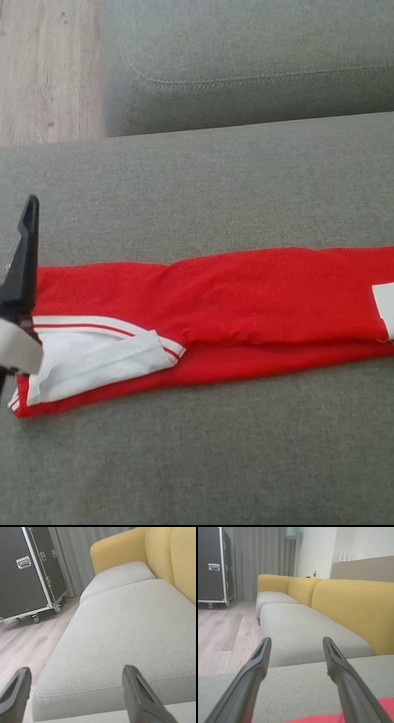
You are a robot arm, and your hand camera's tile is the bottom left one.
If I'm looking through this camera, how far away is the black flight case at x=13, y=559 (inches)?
In camera coordinates, the black flight case at x=13, y=559 has a depth of 98.3 inches.
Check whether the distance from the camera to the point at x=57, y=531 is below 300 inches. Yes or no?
yes
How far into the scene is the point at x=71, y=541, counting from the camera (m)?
The estimated depth of the point at x=71, y=541 from the camera is 3.488 metres.
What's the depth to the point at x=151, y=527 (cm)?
The point at x=151, y=527 sits 225.4 centimetres from the camera.
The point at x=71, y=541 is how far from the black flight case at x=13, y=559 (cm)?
As the crow flies, the black flight case at x=13, y=559 to the point at x=71, y=541 is 122.9 centimetres.
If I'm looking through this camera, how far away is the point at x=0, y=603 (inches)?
Along the camera's viewing axis, the point at x=0, y=603 is 105.2 inches out.
